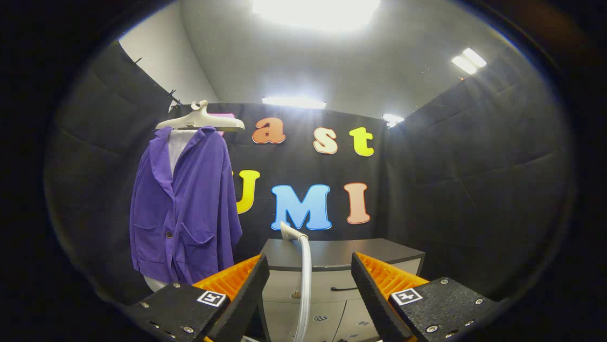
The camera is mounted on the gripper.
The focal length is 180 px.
From the grey cabinet at pixel column 330, row 281, how far is the purple jacket at pixel column 183, row 217, in centimeters?

44.6 cm.

How much extra depth does the spot at column 370, row 96 have over the purple jacket at pixel column 183, row 217, in centimeters?

230.9 cm.

What's the z-distance of the grey cabinet at pixel column 330, row 281 from the camera, in centimeters?

38.0 cm.

What distance is the spot at column 331, row 216 from the camera at, in centimeters?

99.2 cm.

The spot at column 305, row 47 is less than 78 cm from camera, true? Reply YES or NO.

NO.

